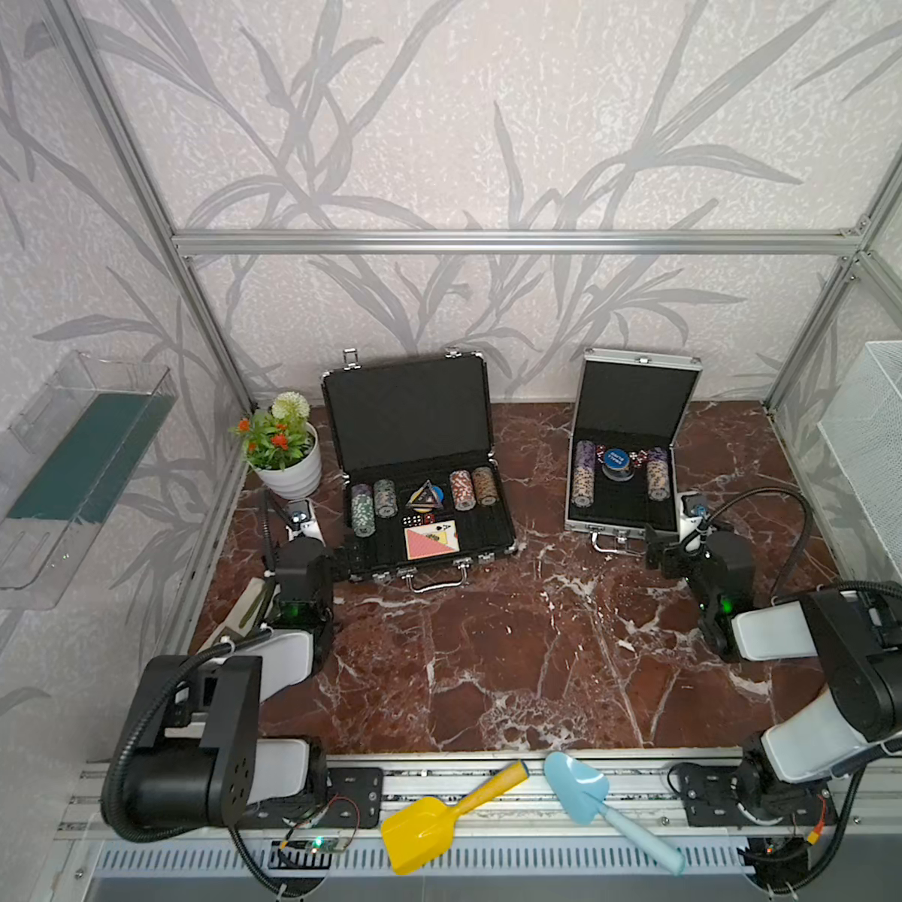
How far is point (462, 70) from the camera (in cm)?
78.3
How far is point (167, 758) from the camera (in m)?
0.43
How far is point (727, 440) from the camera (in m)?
1.17
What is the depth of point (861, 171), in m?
0.89
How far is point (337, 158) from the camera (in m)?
0.87
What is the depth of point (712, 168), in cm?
89.1
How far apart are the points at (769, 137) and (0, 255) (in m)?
1.06
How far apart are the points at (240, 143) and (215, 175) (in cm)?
7.5
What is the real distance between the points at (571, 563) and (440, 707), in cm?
32.7
